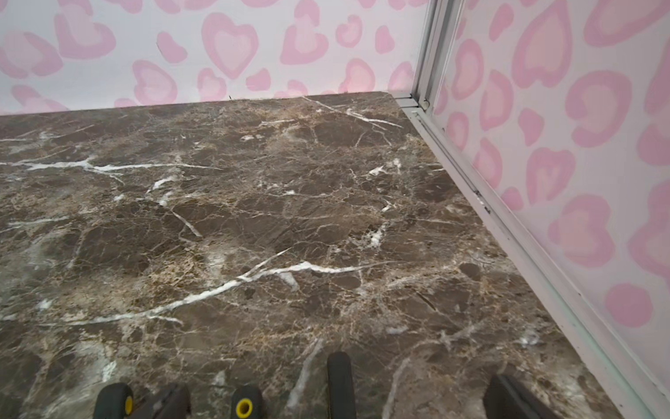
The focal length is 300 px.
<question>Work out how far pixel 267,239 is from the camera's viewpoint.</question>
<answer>9.9 in</answer>
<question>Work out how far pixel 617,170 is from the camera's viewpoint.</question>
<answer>10.2 in</answer>
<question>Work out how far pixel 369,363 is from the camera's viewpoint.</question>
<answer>7.2 in</answer>
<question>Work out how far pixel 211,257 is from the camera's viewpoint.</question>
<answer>9.3 in</answer>
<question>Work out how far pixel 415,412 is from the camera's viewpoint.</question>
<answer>6.5 in</answer>
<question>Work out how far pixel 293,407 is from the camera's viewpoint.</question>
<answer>6.4 in</answer>
